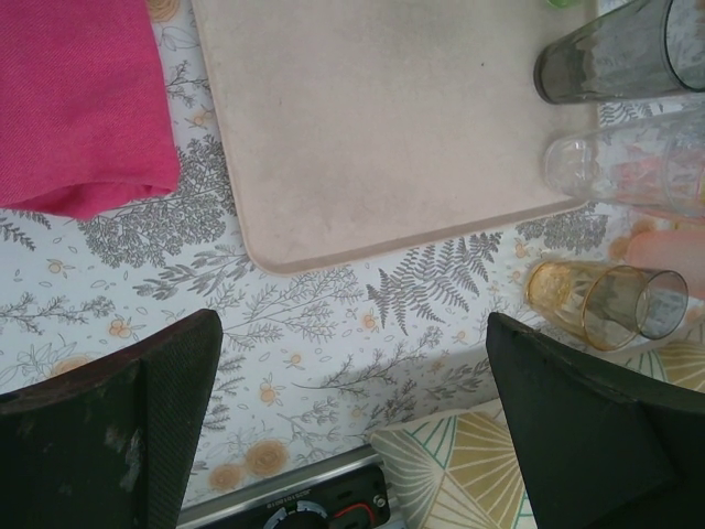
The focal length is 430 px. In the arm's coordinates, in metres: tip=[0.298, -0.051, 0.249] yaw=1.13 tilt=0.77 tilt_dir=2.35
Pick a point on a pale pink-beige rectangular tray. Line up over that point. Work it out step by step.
Pale pink-beige rectangular tray: pixel (388, 126)
Going straight down, the gripper lands at: (268, 245)
Gap right in the image ≈ 0.110 m
Gap up in the image ≈ 0.105 m
Image right, in the arm's axes = (cos(yaw), sin(yaw)) = (cos(1.13), sin(1.13)) = (0.427, 0.904)
Image up, in the arm's axes = (-sin(yaw), cos(yaw)) = (-0.904, 0.427)
Move = gap right × image right + gap up × image up = 0.110 × (0.427, 0.904) + 0.105 × (-0.904, 0.427) = (-0.048, 0.144) m
Goal = tip + move = (0.298, -0.051) + (-0.048, 0.144) = (0.250, 0.093) m
Length of the move = √((-0.048)² + 0.144²) = 0.152 m
Already lined up (within 0.02 m)? 0.152 ≥ 0.02, so no
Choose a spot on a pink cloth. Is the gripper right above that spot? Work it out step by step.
Pink cloth: pixel (86, 140)
Going straight down, the gripper lands at: (268, 245)
Gap right in the image ≈ -0.124 m
Gap up in the image ≈ 0.080 m
Image right, in the arm's axes = (cos(yaw), sin(yaw)) = (cos(1.13), sin(1.13)) = (0.427, 0.904)
Image up, in the arm's axes = (-sin(yaw), cos(yaw)) = (-0.904, 0.427)
Move = gap right × image right + gap up × image up = -0.124 × (0.427, 0.904) + 0.080 × (-0.904, 0.427) = (-0.125, -0.078) m
Goal = tip + move = (0.298, -0.051) + (-0.125, -0.078) = (0.173, -0.129) m
Length of the move = √((-0.125)² + (-0.078)²) = 0.147 m
Lined up (within 0.02 m)? 0.147 ≥ 0.02, so no
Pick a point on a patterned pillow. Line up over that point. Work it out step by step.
Patterned pillow: pixel (452, 463)
Going straight down, the gripper lands at: (268, 245)
Gap right in the image ≈ 0.137 m
Gap up in the image ≈ -0.181 m
Image right, in the arm's axes = (cos(yaw), sin(yaw)) = (cos(1.13), sin(1.13)) = (0.427, 0.904)
Image up, in the arm's axes = (-sin(yaw), cos(yaw)) = (-0.904, 0.427)
Move = gap right × image right + gap up × image up = 0.137 × (0.427, 0.904) + (-0.181) × (-0.904, 0.427) = (0.222, 0.047) m
Goal = tip + move = (0.298, -0.051) + (0.222, 0.047) = (0.520, -0.004) m
Length of the move = √(0.222² + 0.047²) = 0.227 m
Already lined up (within 0.02 m)? 0.227 ≥ 0.02, so no
